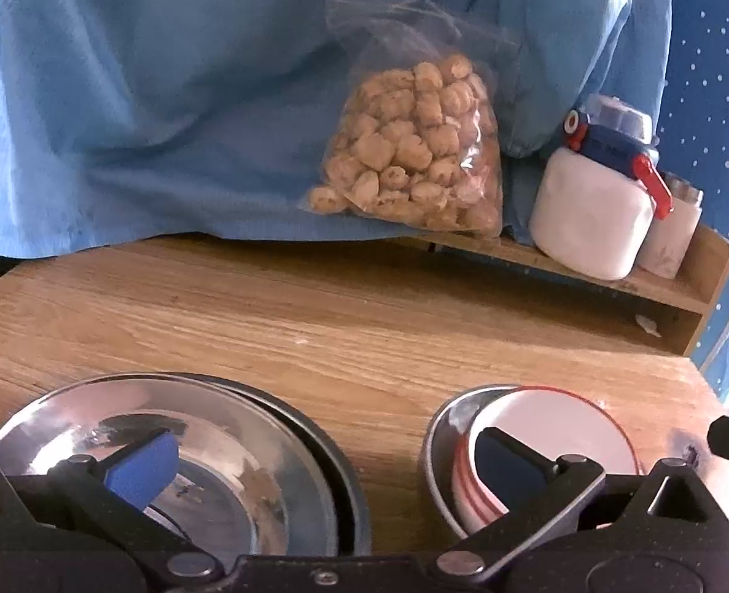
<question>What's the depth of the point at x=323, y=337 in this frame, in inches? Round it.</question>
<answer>~13 in</answer>
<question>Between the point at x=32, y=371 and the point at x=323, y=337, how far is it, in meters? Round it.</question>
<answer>~0.21 m</answer>
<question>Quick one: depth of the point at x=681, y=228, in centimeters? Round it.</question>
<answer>~41 cm</answer>
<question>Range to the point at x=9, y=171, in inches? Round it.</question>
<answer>~11 in</answer>
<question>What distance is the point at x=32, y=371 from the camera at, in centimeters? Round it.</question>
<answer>~24 cm</answer>
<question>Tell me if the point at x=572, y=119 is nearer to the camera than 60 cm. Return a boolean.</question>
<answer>true</answer>
